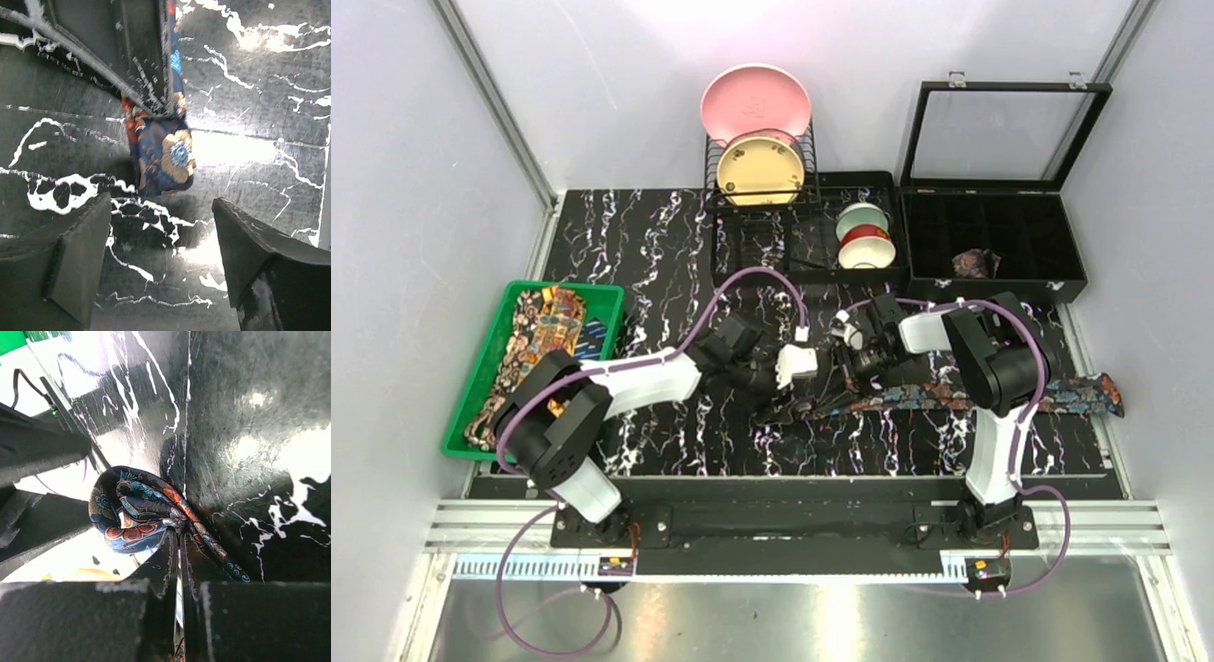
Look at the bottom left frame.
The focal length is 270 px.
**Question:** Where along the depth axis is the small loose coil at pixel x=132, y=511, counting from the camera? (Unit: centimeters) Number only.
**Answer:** 14

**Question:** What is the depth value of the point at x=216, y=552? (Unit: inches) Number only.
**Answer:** 5

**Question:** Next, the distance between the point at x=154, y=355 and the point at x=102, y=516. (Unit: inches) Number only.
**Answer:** 3

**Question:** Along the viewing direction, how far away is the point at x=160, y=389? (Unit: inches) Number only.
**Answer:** 4

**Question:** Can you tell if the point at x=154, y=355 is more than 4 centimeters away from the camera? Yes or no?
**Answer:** yes

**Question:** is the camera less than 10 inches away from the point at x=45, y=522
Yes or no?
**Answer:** yes

